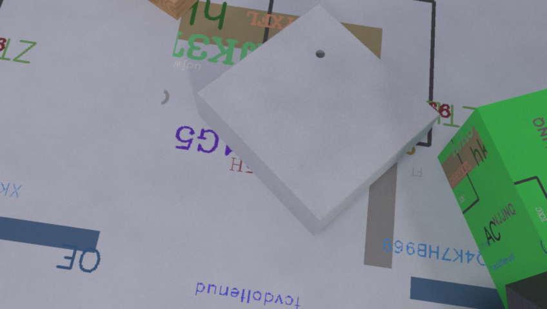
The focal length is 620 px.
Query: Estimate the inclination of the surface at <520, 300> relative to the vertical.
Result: 0°
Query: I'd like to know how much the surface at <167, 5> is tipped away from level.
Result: 90°
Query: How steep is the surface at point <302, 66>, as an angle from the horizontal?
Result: 0°
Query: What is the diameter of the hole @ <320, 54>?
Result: 0.4 cm
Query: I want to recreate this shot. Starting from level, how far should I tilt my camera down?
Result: 66°
